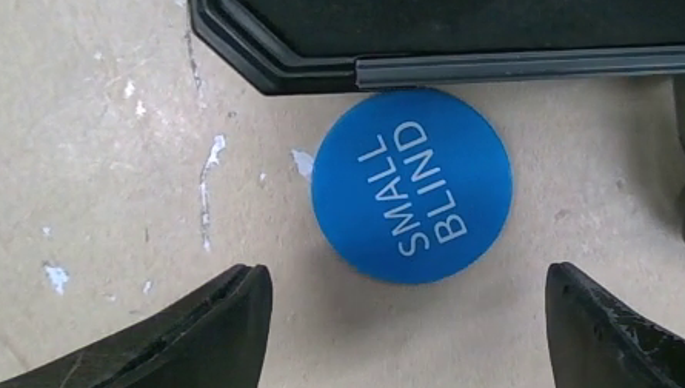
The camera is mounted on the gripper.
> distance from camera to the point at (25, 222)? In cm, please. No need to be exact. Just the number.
18
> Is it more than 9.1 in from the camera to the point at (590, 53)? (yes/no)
no
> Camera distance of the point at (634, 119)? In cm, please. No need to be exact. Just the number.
16
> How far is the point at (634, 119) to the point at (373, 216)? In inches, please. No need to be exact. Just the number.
3
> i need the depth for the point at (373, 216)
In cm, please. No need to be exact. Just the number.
17
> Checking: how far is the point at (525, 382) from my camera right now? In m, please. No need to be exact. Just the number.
0.18
